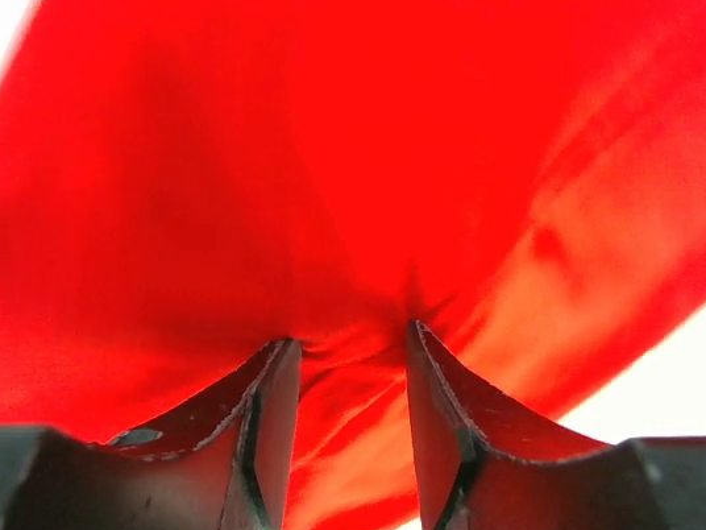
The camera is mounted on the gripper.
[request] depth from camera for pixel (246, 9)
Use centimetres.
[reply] 11.1
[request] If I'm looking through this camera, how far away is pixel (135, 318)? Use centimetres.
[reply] 14.2
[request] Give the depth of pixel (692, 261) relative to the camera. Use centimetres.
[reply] 16.6
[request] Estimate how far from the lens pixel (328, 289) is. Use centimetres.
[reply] 14.7
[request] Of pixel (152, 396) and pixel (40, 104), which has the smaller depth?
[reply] pixel (40, 104)
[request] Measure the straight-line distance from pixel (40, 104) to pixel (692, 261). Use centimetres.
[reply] 19.0
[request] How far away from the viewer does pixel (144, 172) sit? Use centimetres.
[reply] 12.5
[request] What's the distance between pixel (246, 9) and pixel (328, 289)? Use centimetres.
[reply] 7.3
